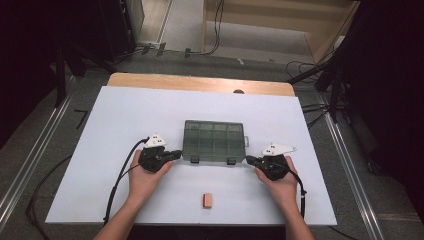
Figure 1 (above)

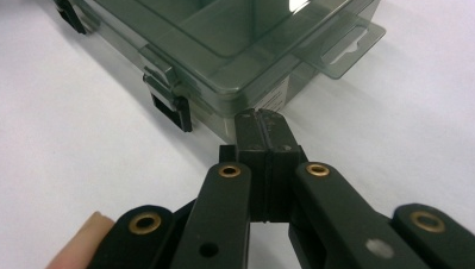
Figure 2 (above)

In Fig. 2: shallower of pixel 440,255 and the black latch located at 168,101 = pixel 440,255
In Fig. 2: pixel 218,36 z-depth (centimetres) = 10.7
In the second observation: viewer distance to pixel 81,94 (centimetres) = 15.6
